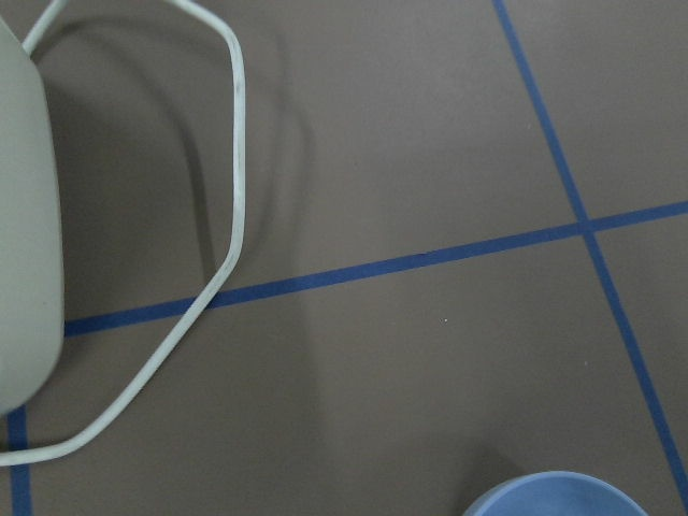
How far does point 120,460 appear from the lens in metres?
0.291

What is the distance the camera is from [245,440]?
304 mm

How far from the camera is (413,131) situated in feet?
1.256

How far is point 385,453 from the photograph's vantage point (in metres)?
0.314

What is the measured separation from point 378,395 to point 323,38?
0.905ft

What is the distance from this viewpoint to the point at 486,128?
0.393 metres

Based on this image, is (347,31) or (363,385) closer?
(363,385)

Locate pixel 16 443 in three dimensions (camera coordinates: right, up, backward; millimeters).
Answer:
(-189, -106, -286)

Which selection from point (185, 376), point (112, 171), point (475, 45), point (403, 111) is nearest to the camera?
point (185, 376)

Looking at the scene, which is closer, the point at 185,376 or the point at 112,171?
the point at 185,376

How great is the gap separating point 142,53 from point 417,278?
261 millimetres

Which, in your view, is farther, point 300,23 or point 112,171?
point 300,23

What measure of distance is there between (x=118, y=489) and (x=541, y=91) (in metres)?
0.418

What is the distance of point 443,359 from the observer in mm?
336

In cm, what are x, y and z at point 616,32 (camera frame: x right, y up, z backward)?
(24.2, 20.2, -44.2)

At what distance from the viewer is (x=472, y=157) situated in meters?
0.384

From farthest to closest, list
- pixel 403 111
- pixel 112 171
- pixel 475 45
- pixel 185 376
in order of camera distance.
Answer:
pixel 475 45 → pixel 403 111 → pixel 112 171 → pixel 185 376

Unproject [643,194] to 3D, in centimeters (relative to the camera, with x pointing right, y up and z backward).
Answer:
(23.9, 5.3, -39.7)

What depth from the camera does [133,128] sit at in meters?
0.351

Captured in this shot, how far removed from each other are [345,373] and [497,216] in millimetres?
163

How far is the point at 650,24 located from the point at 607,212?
0.664 feet

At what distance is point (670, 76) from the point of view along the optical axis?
435 millimetres

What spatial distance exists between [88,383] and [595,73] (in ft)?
1.487
